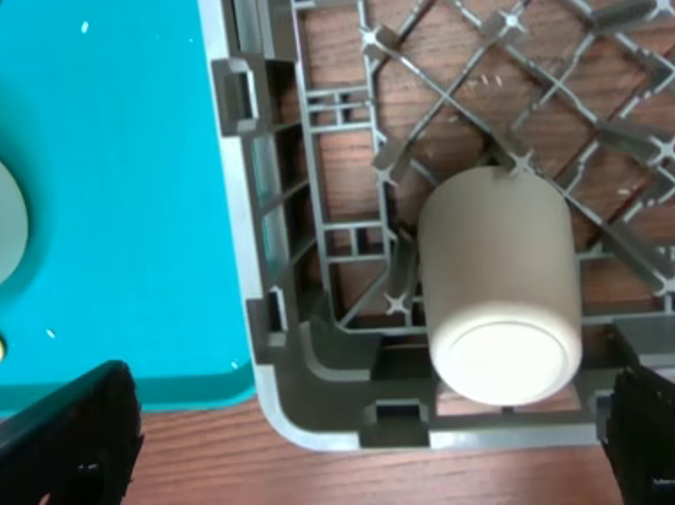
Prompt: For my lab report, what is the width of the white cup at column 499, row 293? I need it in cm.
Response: The white cup at column 499, row 293: about 6.2 centimeters.

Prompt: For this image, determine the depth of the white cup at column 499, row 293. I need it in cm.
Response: Roughly 20.8 centimeters.

